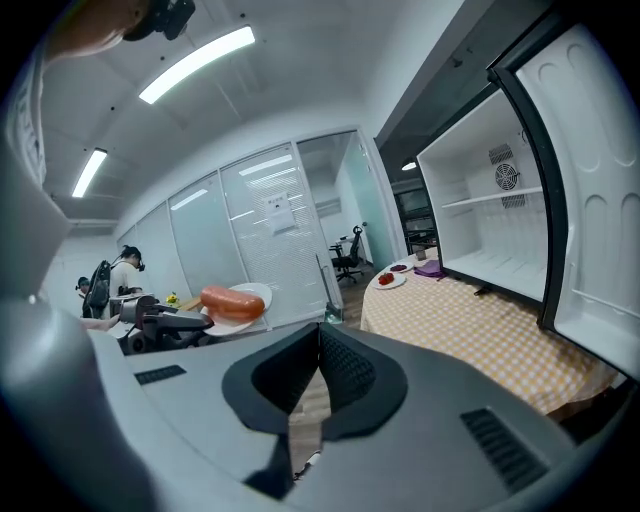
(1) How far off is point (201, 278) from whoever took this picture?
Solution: It's about 1716 millimetres away.
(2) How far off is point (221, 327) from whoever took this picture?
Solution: It's about 183 millimetres away.
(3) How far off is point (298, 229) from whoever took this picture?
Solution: It's about 1684 millimetres away.
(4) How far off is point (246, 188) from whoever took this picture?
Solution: It's about 1611 millimetres away.
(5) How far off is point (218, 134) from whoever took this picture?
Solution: It's about 1484 millimetres away.
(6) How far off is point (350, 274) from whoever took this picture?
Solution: It's about 2721 millimetres away.
